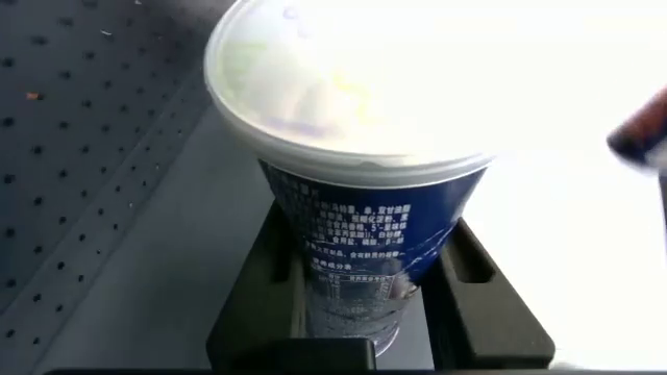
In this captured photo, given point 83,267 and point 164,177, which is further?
point 164,177

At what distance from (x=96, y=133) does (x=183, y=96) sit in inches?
4.72

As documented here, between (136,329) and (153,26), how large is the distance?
26.4 cm

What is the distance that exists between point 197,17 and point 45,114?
0.21m

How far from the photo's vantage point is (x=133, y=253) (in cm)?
30.4

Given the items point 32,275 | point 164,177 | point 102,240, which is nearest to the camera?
point 32,275

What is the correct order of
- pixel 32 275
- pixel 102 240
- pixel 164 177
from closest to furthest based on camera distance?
pixel 32 275 → pixel 102 240 → pixel 164 177

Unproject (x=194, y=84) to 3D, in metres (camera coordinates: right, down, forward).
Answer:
(-0.158, -0.123, 0.388)

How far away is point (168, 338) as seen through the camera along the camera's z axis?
25.9 centimetres

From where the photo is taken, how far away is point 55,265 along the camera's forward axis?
9.95 inches

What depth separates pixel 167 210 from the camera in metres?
0.33

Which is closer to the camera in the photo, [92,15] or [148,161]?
[92,15]

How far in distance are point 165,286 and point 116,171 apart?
11.0 centimetres

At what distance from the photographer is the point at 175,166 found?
36.8 centimetres

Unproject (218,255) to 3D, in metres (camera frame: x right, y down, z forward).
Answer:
(-0.100, 0.055, 0.299)

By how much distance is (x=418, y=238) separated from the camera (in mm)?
66

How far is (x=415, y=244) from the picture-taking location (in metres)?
0.07

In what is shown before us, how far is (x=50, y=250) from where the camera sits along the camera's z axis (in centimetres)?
24.7

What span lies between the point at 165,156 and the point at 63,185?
0.375 feet

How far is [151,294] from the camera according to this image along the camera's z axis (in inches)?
11.04

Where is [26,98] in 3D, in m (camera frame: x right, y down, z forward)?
(-0.194, -0.060, 0.216)

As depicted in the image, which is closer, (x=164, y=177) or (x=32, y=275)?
(x=32, y=275)

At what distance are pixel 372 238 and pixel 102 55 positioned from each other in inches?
11.77
